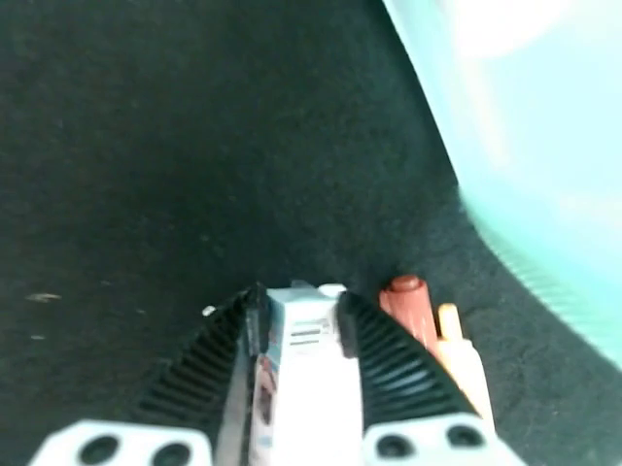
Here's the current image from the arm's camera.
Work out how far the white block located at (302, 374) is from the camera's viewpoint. approximately 12.5 cm
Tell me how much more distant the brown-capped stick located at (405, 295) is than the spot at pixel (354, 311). approximately 3.0 cm
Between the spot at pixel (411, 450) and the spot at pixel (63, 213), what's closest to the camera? the spot at pixel (411, 450)
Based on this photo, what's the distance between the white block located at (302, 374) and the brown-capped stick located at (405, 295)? approximately 4.7 cm
